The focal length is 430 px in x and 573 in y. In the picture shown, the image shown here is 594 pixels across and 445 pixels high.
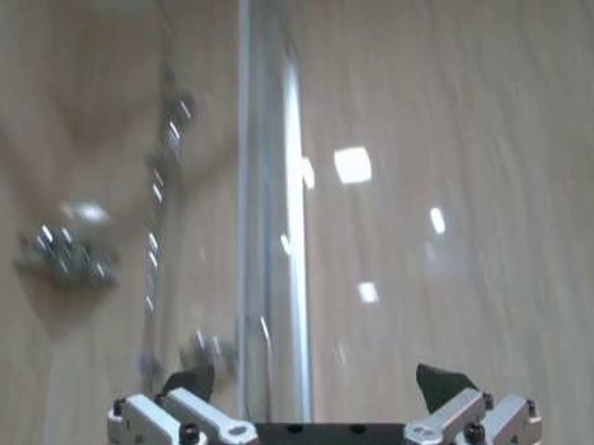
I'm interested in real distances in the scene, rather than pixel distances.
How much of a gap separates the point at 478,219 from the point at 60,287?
4.374 feet

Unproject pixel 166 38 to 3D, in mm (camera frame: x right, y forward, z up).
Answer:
(-517, 1687, 545)

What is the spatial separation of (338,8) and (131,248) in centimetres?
97.2

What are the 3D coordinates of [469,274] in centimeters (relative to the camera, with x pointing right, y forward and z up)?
(48.9, 121.4, -11.0)

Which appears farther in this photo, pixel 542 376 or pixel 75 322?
pixel 75 322

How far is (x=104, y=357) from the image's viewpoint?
1.317m

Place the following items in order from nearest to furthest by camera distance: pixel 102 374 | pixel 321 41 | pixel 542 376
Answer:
pixel 542 376, pixel 102 374, pixel 321 41

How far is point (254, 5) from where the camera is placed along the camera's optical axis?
114.0cm

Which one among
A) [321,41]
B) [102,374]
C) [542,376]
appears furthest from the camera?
[321,41]

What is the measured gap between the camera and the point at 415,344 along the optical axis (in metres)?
1.190

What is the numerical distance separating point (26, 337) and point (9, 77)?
23.96 inches

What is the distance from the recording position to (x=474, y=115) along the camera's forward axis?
4.409 ft

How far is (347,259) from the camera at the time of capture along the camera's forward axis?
129.6 centimetres

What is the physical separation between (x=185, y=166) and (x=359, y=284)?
0.677 metres

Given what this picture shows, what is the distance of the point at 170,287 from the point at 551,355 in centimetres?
110.8

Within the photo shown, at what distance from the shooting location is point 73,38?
1.654 metres

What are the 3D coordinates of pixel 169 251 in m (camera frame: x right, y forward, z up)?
(-0.422, 1.397, -0.072)

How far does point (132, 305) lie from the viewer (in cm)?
135.9

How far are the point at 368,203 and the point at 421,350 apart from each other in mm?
368

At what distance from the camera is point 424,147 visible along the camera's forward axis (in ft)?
4.413

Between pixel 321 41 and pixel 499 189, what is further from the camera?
pixel 321 41

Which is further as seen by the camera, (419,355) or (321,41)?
(321,41)

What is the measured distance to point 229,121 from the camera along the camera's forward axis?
142.9cm
